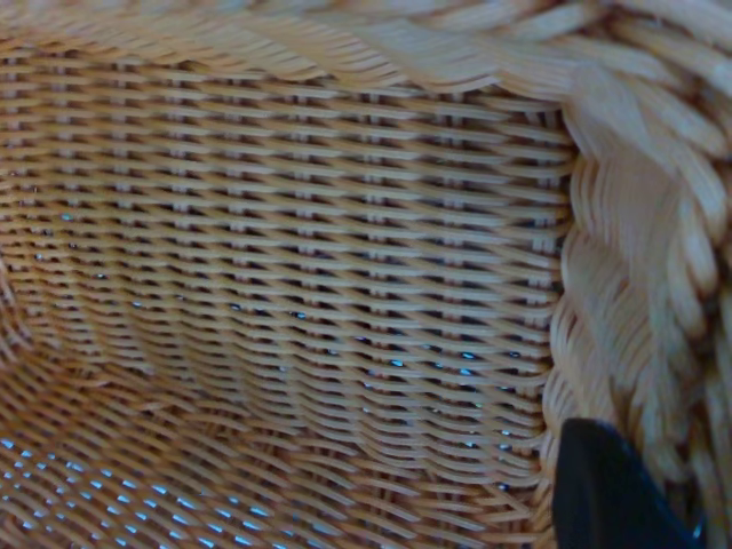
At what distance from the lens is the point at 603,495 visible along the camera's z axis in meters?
0.10

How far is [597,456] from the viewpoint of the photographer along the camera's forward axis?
10.8cm

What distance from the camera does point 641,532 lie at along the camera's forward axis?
0.09 m

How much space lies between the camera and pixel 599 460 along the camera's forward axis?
0.351ft
